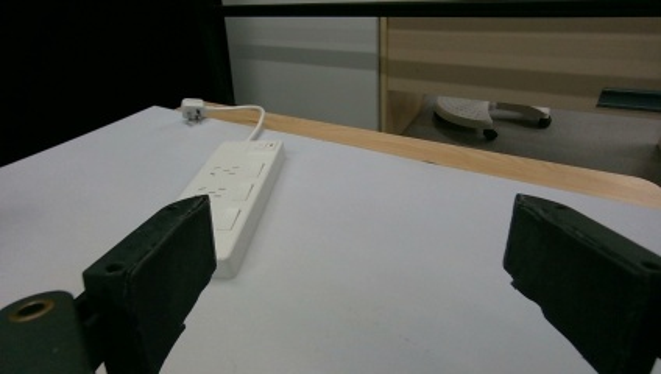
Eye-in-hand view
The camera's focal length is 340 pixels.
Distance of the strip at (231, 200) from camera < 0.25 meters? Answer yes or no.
no

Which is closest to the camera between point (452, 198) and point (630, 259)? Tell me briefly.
Point (630, 259) is closer.

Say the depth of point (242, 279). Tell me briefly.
Close to 0.287 meters.

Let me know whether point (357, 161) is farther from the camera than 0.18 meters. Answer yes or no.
yes

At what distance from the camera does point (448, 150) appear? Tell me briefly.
Maybe 0.482 meters.

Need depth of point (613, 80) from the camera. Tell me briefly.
Roughly 1.123 meters.

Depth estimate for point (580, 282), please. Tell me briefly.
Around 0.073 meters.

